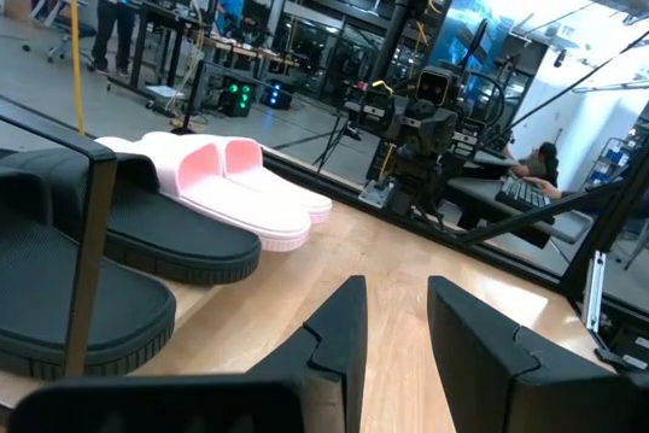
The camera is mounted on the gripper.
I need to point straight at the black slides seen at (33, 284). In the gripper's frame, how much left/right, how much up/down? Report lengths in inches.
Left by 7.6 inches, then down by 2.0 inches
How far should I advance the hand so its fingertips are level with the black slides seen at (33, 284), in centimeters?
9.2 centimeters
